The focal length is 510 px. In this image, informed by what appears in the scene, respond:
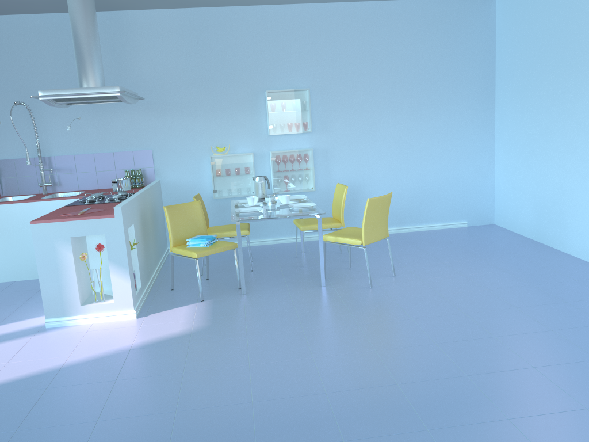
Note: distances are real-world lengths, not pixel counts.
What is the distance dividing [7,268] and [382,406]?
157 inches

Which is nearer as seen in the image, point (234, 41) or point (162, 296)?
point (162, 296)

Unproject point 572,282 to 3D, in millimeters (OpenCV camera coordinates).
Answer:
(2051, 456, 3762)

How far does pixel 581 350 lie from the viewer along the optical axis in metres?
2.70

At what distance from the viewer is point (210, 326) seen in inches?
133

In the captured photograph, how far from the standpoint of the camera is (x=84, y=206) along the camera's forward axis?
4015mm

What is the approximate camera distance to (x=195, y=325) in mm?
3406

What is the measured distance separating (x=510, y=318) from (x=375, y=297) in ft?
3.05

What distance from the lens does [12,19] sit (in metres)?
4.96

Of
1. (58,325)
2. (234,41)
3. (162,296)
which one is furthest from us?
(234,41)

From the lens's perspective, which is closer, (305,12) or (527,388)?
(527,388)

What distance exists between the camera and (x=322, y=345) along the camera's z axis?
297 cm

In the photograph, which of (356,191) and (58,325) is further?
(356,191)

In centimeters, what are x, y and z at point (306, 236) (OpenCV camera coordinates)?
(13, 17, 568)

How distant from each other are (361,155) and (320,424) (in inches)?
151

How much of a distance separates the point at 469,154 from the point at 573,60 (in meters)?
1.66

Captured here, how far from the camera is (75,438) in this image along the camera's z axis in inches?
86.5

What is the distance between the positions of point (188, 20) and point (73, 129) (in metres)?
1.61

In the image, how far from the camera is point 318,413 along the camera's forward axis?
227 cm

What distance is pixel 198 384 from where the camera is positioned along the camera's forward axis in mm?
2606

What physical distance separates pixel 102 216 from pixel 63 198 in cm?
153

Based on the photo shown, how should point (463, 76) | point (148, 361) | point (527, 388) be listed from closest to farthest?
point (527, 388) < point (148, 361) < point (463, 76)

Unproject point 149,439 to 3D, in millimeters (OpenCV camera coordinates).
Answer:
(-613, 924, 2153)
